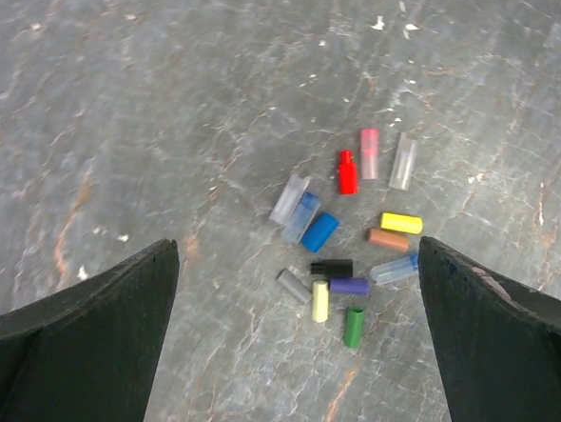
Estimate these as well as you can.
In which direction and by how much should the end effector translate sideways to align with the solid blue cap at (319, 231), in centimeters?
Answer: right 1.6
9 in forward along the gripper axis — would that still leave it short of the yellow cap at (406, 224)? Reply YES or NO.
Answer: NO.
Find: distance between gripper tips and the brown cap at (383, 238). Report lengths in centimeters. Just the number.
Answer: 18.2
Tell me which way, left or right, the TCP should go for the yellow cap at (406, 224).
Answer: right
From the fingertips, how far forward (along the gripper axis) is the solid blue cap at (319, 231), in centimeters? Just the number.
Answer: 9.9
